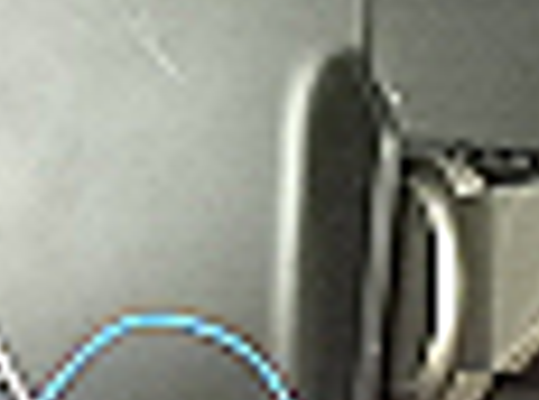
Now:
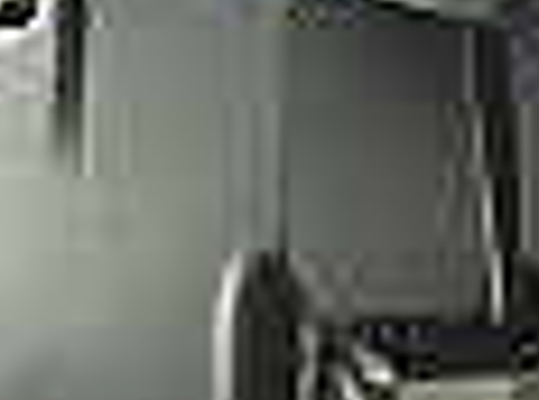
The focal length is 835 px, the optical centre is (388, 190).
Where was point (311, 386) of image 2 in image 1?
[388, 205]
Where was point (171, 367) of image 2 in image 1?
[230, 174]
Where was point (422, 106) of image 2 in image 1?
out of view
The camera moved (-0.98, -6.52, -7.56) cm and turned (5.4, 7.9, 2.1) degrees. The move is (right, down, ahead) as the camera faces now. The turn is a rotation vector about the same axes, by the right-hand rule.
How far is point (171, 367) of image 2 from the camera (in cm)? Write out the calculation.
Match in image 1: (230, 174)
Lens distortion: small
Corrected for the turn = (230, 174) rotated by (-5.4, -7.9, -2.1) degrees = (107, 262)
Shift in y = 262 - 367 = -105 px
Pixels from centre = 262 - 190 = 72 px
Depth = (focal length * move down - pixels from centre * move ahead) / shift = (835 * (-6.52) - 72 * (-7.56)) / (-105) = (-5444.2 - (-544.32)) / (-105) = -4899.88 / (-105) = 46.7 cm
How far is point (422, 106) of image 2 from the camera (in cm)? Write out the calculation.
Match in image 1: out of view, so can't triangulate
Depth ~ 63.2 cm
